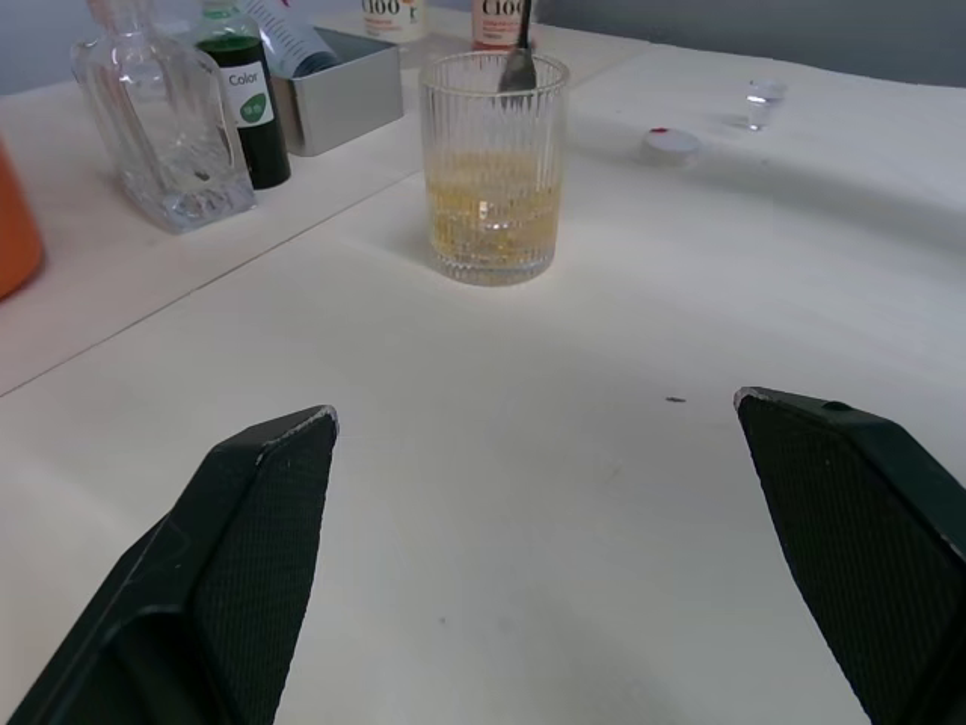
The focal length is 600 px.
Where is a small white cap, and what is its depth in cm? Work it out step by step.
Location: (669, 147)
Endpoints: (643, 147), (701, 147)
Span in pixels = 701 - 643 = 58 px
Actual span ≈ 4.0 cm
Distance from the camera = focal length * actual span / span in pixels = 600 * 4.0 / 58 = 41.4 cm
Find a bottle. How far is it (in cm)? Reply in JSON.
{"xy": [153, 89], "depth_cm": 30.5}
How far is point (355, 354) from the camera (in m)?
0.268
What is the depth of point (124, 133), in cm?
31.7
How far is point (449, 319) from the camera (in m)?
0.287
